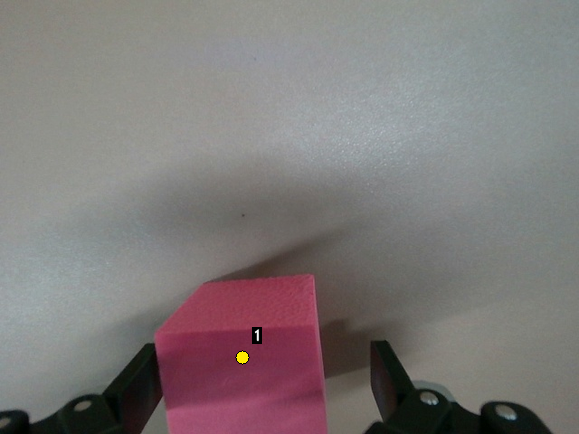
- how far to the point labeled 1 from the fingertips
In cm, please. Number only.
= 4.1
